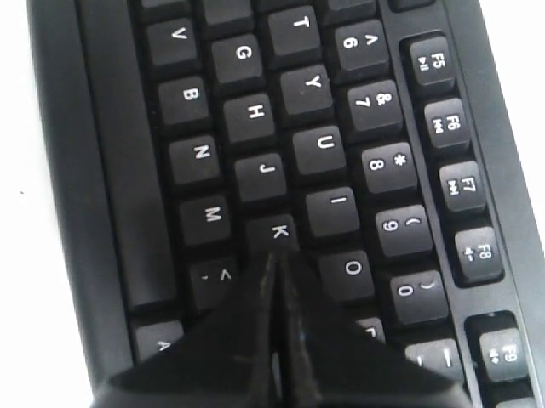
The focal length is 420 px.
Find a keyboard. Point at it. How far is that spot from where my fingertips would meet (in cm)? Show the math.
Where the fingertips would meet: at (277, 305), depth: about 12.0 cm
Keyboard: at (335, 131), depth: about 12.5 cm
Ahead = object depth - fingertip depth = 12.5 - 12.0 = 0.5 cm
Right of the fingertips: about 1.8 cm
Down from the fingertips: about -5.1 cm
Distance = sqrt(ahead^2 + right^2 + down^2) = sqrt(0.5^2 + 1.8^2 + (-5.1)^2) = 5.4 cm
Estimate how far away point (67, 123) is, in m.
0.136
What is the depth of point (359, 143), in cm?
12.6
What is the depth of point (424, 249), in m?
0.121
